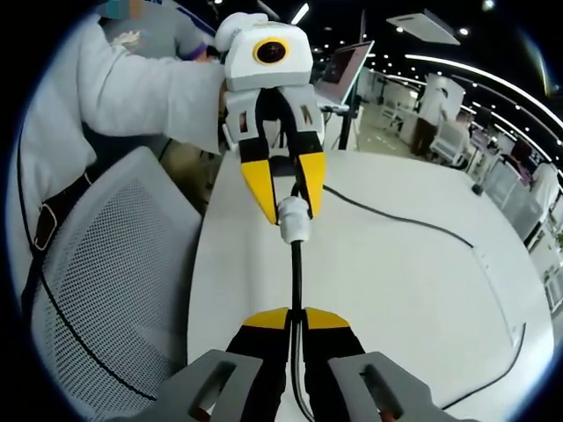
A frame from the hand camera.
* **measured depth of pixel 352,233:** 12 inches
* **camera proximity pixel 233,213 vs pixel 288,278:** Pixel 288,278
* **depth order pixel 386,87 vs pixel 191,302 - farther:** Pixel 386,87
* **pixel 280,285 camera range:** 9 inches
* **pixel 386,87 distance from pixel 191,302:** 230 inches
